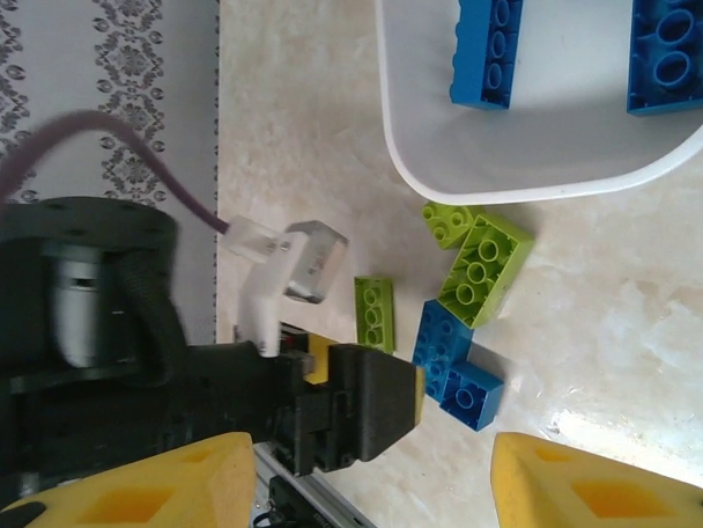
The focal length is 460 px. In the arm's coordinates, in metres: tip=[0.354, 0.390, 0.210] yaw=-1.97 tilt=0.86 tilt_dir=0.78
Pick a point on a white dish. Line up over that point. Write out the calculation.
White dish: at (463, 174)
Where the gripper would land: (658, 311)
Offset right in the picture ≈ -0.099 m
Offset up in the picture ≈ 0.071 m
Picture right, in the arm's axes = (cos(yaw), sin(yaw)) = (cos(-1.97), sin(-1.97)) = (-0.389, -0.921)
Picture up, in the arm's axes = (-sin(yaw), cos(yaw)) = (0.921, -0.389)
Move = offset right * picture right + offset up * picture up = -0.099 * (-0.389, -0.921) + 0.071 * (0.921, -0.389) = (0.104, 0.064) m
New position = tip + move = (0.354, 0.390) + (0.104, 0.064) = (0.458, 0.454) m
Distance to move = sqrt(0.104^2 + 0.064^2) = 0.122 m
Lined up before moving (within 0.02 m)? 0.122 >= 0.02, so no
